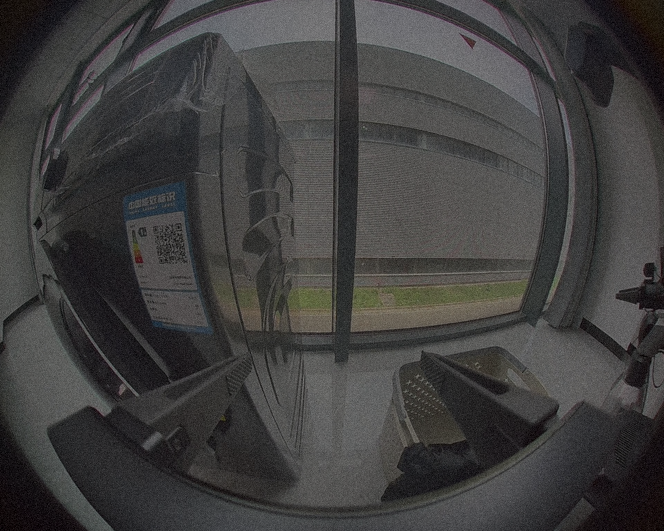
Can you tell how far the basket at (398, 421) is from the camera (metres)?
0.276 metres.
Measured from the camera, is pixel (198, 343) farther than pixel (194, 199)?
Yes.
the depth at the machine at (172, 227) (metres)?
0.096 metres.
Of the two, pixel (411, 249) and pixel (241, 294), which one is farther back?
Pixel (411, 249).
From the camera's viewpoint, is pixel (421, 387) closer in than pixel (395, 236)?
Yes.
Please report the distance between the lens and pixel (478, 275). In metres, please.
0.881 metres.
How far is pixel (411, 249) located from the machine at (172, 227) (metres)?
0.866 metres.
